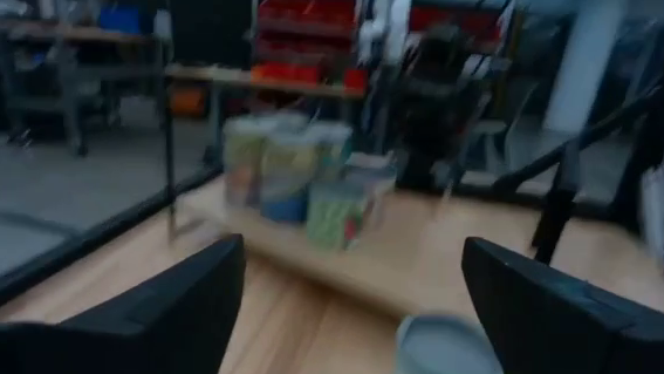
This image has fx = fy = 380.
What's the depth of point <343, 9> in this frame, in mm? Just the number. 3590
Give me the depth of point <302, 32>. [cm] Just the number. 356.7
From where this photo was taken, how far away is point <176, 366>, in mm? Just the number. 65
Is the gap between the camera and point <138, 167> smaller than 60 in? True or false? False
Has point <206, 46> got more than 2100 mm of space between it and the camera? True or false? True
